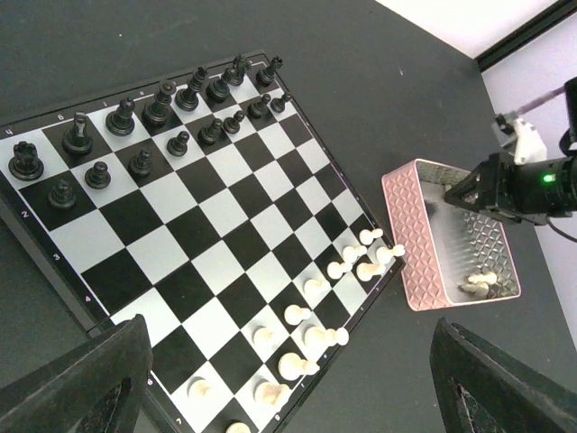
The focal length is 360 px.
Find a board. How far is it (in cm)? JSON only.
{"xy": [205, 245], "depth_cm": 26.9}
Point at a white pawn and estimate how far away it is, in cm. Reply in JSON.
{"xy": [295, 315], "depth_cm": 28.5}
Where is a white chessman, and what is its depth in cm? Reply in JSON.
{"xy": [293, 367], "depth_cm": 26.5}
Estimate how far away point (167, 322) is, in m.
0.237
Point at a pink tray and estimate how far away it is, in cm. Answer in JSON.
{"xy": [452, 243], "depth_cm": 48.5}
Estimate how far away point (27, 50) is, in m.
0.256
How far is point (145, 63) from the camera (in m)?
0.308
